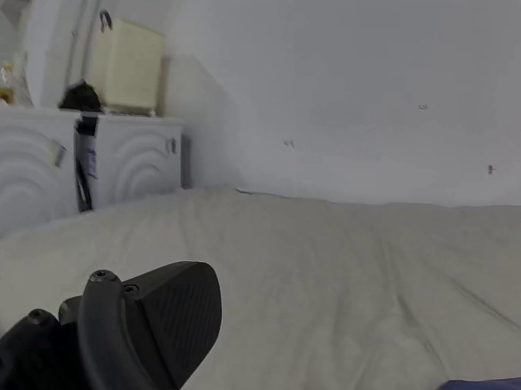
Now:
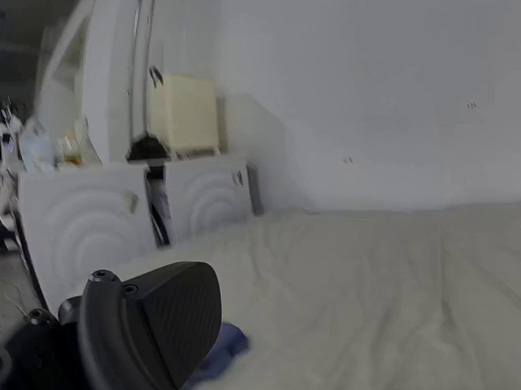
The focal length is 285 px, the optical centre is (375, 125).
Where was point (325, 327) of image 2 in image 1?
[273, 317]
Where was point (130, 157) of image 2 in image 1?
[62, 105]
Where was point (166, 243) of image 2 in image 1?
[89, 206]
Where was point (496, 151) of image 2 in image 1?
[441, 156]
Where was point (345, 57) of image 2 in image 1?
[305, 38]
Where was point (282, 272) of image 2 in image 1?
[217, 252]
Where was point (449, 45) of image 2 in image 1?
[412, 45]
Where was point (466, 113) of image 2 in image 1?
[417, 115]
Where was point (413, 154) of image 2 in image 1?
[358, 147]
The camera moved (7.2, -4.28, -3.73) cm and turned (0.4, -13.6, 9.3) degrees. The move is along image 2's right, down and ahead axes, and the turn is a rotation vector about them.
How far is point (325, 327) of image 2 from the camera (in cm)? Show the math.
In image 1: (273, 317)
Lens distortion: too large to triangulate
Depth by eye ≈ 43.8 cm
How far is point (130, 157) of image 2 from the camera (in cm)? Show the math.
In image 1: (62, 105)
Lens distortion: too large to triangulate
Depth by eye ≈ 110.8 cm
